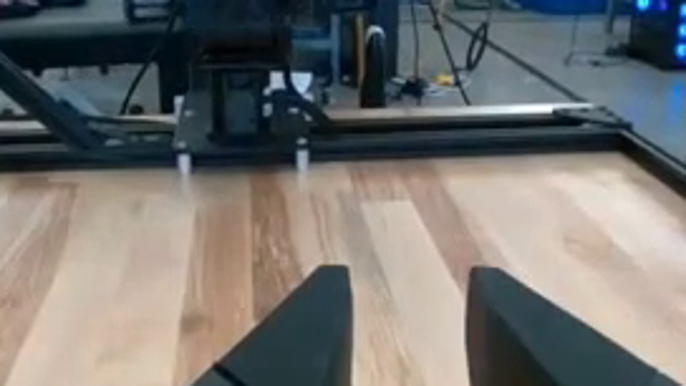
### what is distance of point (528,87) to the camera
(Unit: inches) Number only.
177.6

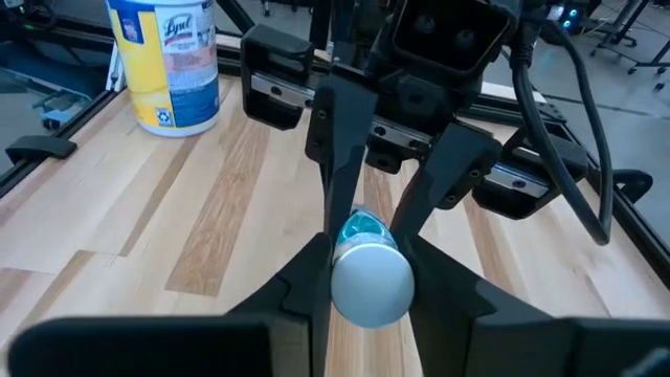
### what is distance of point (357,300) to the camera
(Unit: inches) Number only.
3.6

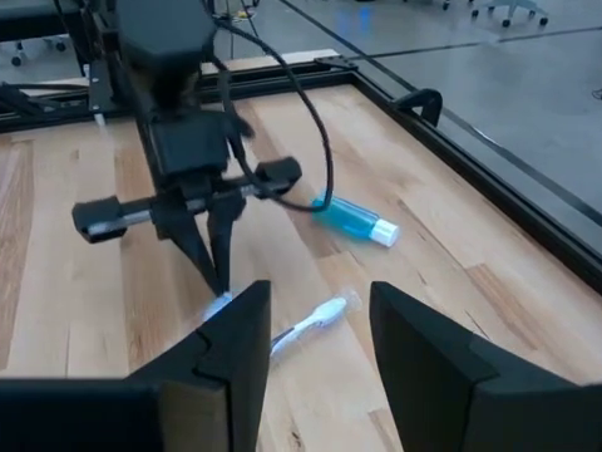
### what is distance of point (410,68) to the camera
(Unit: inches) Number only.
127.8

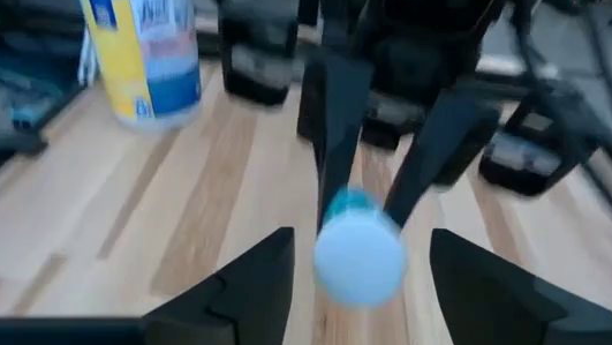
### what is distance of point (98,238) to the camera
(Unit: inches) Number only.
13.2

